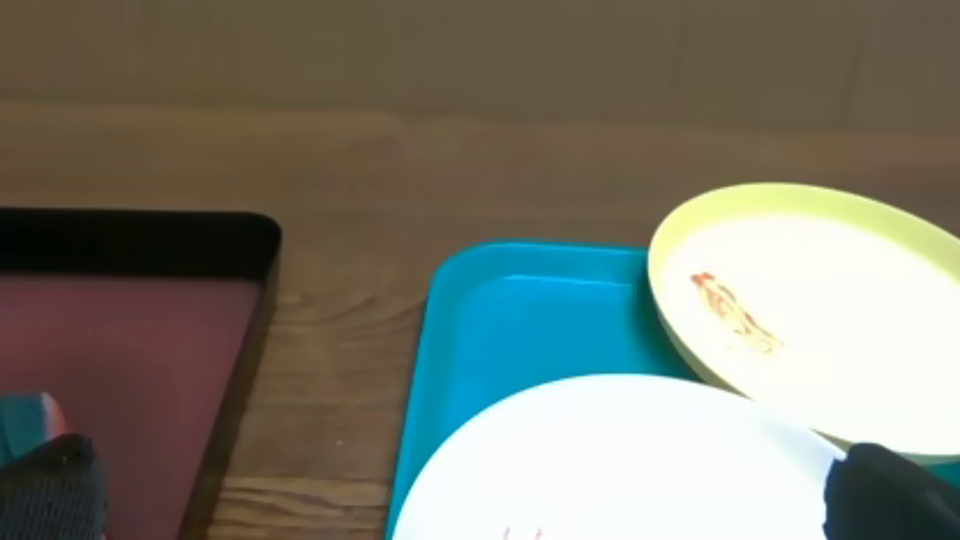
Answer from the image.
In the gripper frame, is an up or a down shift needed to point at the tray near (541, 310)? down
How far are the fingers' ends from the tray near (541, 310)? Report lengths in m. about 0.30 m
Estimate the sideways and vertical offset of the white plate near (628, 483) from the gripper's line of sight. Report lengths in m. right by 0.06 m; down by 0.15 m
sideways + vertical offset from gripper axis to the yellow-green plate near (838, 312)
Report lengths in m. right by 0.19 m; down by 0.14 m
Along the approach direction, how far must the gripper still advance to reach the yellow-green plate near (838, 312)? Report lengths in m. about 0.26 m
